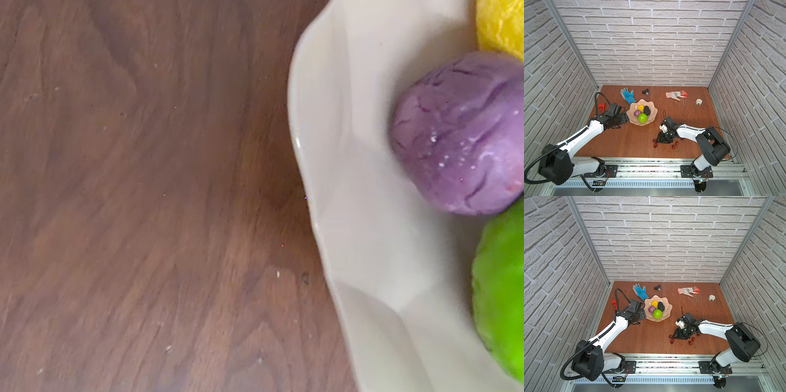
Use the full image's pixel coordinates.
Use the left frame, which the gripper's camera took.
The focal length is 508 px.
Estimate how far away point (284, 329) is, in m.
0.212
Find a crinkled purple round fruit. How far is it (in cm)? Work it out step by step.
Position in the image: (476, 132)
Edge pixels: (432, 70), (523, 192)
Apparent size = sqrt((523 - 432)^2 + (192 - 70)^2) = 152 px
Physical size ≈ 5.3 cm
Distance from the camera = focal length * physical size / apparent size = 508 * 5.3 / 152 = 17.7 cm
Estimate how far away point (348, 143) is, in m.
0.194
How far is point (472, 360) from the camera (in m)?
0.203
